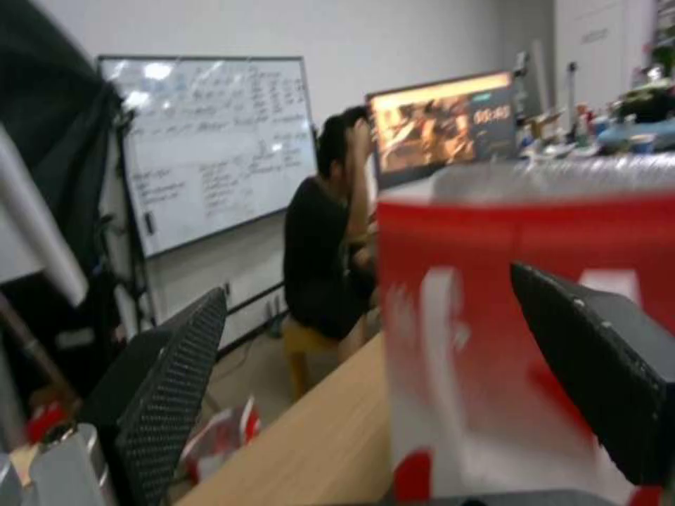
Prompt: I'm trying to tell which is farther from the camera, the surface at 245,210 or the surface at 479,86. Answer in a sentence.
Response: Depth comparison of the surface at 245,210 and the surface at 479,86: the farther is the surface at 245,210.

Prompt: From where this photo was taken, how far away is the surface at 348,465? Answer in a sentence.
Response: From the lens, the surface at 348,465 is about 0.49m away.

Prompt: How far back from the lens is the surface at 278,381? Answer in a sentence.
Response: The camera is separated from the surface at 278,381 by 2.28m.

